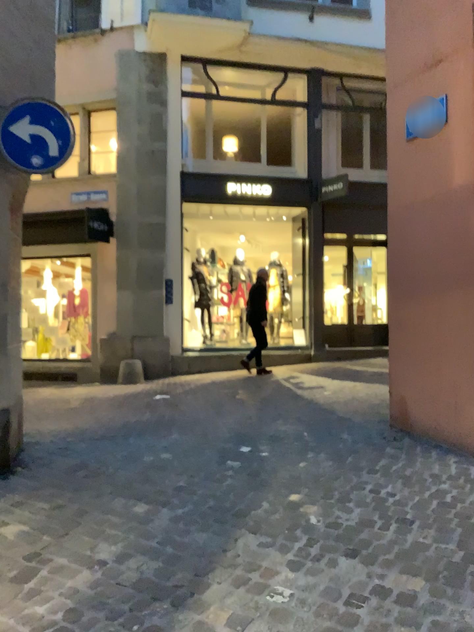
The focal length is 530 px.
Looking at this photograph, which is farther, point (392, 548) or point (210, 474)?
point (210, 474)

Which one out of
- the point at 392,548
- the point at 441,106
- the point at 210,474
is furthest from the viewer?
the point at 441,106

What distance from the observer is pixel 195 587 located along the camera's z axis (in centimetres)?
225

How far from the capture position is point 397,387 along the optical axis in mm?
4398

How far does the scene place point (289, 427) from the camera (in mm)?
4688

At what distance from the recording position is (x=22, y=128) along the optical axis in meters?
3.77

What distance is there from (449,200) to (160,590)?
3.09 metres

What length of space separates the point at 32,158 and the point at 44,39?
4.00ft

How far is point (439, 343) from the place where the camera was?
12.8ft

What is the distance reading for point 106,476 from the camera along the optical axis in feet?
11.7

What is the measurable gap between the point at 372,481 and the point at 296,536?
85 cm

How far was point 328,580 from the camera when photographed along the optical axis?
7.34 feet

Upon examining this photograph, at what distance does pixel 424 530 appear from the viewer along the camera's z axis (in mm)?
2607

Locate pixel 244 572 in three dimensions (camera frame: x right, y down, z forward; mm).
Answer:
(37, 1166, 2336)

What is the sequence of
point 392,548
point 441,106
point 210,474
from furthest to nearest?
point 441,106, point 210,474, point 392,548

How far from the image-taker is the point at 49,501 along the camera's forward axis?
10.5ft

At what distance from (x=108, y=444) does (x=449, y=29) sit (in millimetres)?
4057

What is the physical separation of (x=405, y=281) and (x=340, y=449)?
1.44m

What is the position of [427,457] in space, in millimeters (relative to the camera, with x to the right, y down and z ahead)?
(1347, 1040, 3721)

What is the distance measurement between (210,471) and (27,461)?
138 centimetres

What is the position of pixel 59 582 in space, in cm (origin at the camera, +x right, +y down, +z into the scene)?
(-80, 124, 239)

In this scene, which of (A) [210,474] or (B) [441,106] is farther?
(B) [441,106]
